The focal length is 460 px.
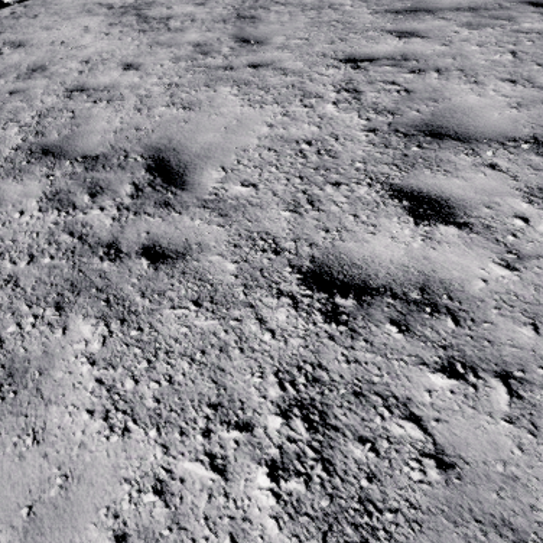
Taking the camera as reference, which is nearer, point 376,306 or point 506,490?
point 506,490

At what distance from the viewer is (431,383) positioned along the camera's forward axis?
2.51 metres

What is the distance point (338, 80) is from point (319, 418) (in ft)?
14.7

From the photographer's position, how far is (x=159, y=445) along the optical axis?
229 centimetres

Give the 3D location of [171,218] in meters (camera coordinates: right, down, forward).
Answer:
(-0.87, -0.45, 3.85)

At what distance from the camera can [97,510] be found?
2.06m

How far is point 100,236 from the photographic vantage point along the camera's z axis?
3.73 m

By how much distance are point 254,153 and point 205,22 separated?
5.88 metres

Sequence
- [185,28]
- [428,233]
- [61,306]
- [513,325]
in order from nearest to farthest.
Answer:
[513,325]
[61,306]
[428,233]
[185,28]

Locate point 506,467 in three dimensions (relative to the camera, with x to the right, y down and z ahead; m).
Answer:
(0.99, 0.85, 2.19)

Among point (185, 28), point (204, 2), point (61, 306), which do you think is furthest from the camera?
point (204, 2)

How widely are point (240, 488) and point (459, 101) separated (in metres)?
4.29

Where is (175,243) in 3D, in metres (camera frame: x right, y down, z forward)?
(-0.77, -0.22, 3.58)

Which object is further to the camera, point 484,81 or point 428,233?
point 484,81

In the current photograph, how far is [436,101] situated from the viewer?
16.2 feet

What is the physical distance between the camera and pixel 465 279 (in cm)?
306

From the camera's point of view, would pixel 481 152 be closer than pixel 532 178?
No

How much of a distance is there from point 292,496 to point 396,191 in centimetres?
253

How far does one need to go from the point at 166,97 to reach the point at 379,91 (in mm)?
2649

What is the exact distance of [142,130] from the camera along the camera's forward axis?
5.31m

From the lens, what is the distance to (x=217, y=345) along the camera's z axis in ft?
9.06

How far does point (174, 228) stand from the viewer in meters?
3.73

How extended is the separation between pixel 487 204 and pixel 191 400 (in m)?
2.55
